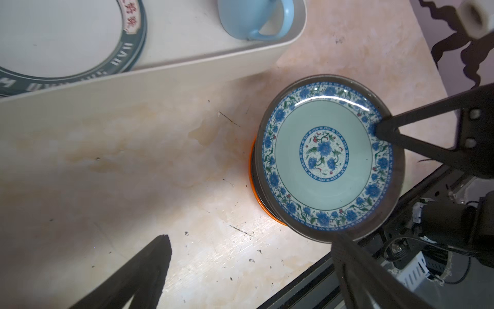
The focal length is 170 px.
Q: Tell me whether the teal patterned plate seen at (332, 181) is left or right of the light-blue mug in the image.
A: right
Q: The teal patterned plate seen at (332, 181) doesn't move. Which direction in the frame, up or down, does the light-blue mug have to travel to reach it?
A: down
